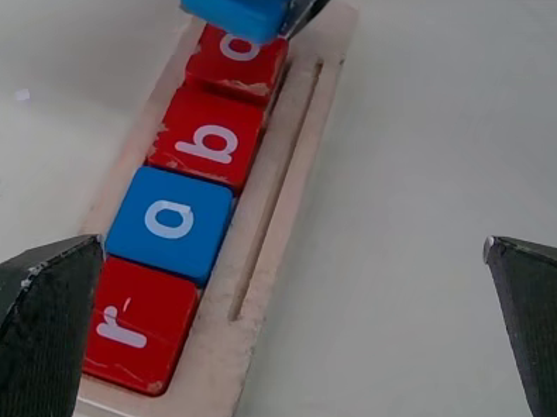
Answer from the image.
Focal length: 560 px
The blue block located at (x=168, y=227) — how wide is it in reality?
about 3.2cm
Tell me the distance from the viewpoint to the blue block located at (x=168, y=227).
about 16.6cm
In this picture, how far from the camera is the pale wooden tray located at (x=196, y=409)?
about 14.6cm
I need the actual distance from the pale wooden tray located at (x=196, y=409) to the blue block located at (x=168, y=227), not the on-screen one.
about 5.2cm
